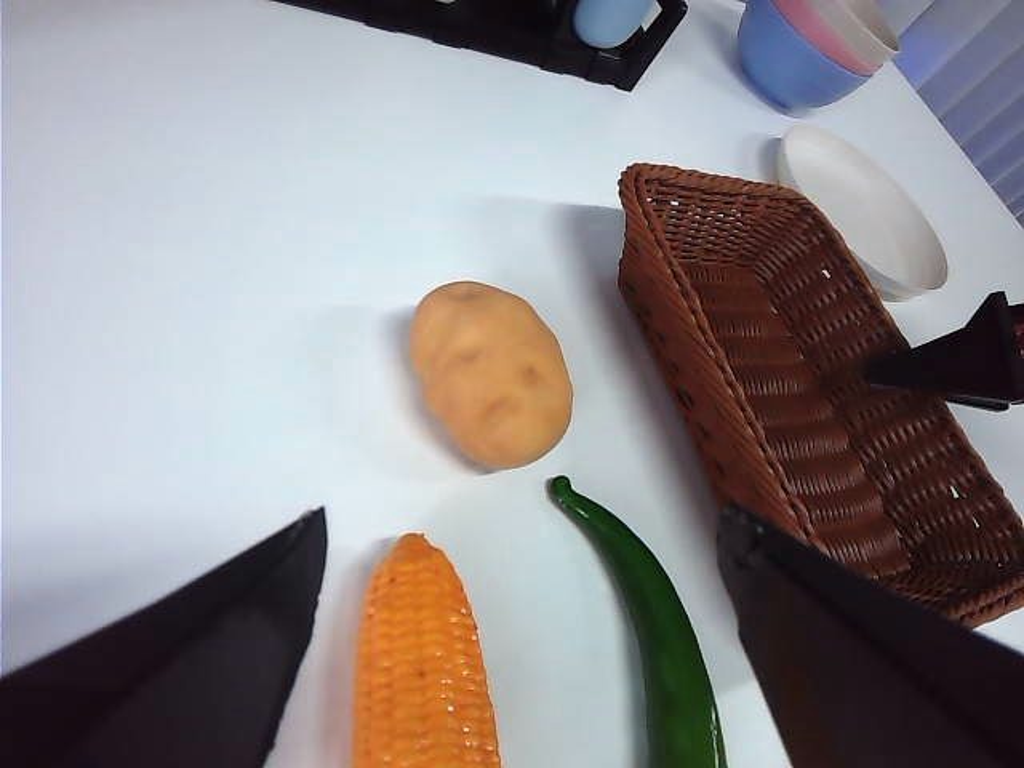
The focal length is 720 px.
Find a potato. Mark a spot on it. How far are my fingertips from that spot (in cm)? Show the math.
Where the fingertips would meet: pixel (523, 531), depth ≈ 13.3 cm
Potato: pixel (488, 364), depth ≈ 30.1 cm
Forward = object depth - fingertip depth = 30.1 - 13.3 = 16.8 cm
Right of the fingertips ≈ -1.5 cm
Down from the fingertips ≈ -3.6 cm
Straight-line distance = sqrt(forward^2 + right^2 + down^2) = sqrt(16.8^2 + (-1.5)^2 + (-3.6)^2) = 17.2 cm
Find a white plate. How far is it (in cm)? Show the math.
Pixel: (876, 216)
Edge pixels: (791, 129), (933, 288)
Size in the image = sqrt((933 - 791)^2 + (288 - 129)^2) = 213 px
Real size ≈ 19.8 cm
Depth = focal length * real size / size in the image = 720 * 19.8 / 213 = 66.9 cm
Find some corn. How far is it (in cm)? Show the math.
Pixel: (424, 712)
Edge pixels: (357, 651), (479, 651)
Size in the image = 479 - 357 = 122 px
Real size ≈ 4.1 cm
Depth = focal length * real size / size in the image = 720 * 4.1 / 122 = 24.2 cm
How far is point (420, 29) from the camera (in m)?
0.503
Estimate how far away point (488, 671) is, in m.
0.292
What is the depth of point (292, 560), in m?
0.111
